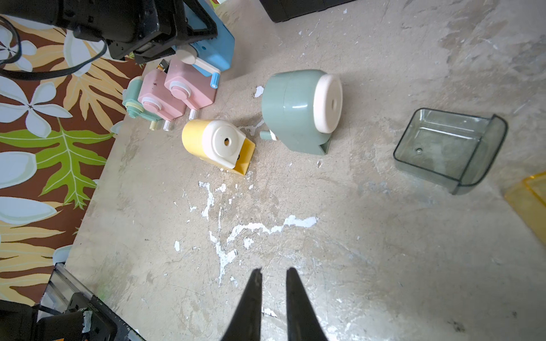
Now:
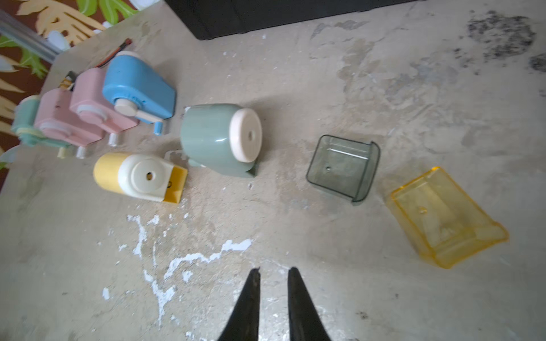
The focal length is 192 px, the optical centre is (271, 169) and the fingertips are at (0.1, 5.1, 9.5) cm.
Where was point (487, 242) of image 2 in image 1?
out of view
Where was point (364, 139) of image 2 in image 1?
[479, 115]
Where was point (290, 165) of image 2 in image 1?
[368, 145]
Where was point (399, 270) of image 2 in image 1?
[519, 283]
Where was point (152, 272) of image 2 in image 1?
[216, 234]
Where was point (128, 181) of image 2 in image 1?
[210, 143]
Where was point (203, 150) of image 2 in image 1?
[283, 116]
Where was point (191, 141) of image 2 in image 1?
[272, 107]
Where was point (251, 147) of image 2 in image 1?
[332, 117]
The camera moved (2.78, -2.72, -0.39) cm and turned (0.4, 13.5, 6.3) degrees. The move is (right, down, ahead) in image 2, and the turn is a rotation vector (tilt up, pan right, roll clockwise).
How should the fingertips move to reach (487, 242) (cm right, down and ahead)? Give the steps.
Match in image 1: out of view, so can't triangulate
Depth ≈ 13.6 cm
Right of the camera ≈ 15.4 cm
Down from the camera ≈ 4.8 cm
From the fingertips = (right, down, depth) - fingertips = (15.4, 4.8, 13.6) - (0.1, 5.1, 9.5) = (15.3, -0.3, 4.1) cm
Between the fingers? no
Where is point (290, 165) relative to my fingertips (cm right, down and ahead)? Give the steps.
Match in image 1: (368, 145)
Lens distortion: small
Without the rotation = (368, 145) rotated by (-0.4, -13.5, -6.3) degrees = (314, 141)
Disparity in x = 314 - 290 = 24 px
Pixels from centre = 314 - 271 = 43 px
Depth = (focal length · move right - pixels from centre · move ahead) / disparity = (192 · 2.78 - 43 · (-0.39)) / 24 = (533.76 - (-16.77)) / 24 = 550.53 / 24 = 22.9 cm
Right of the camera = (x - centre x) · depth / focal length = (290 - 271) · 22.9 / 192 = 2.3 cm
Down from the camera = (y - centre y) · depth / focal length = (165 - 169) · 22.9 / 192 = -0.5 cm
From the fingertips = (right, down, depth) - fingertips = (2.3, -0.5, 22.9) - (0.1, 5.1, 9.5) = (2.2, -5.6, 13.4) cm
Between the fingers? no
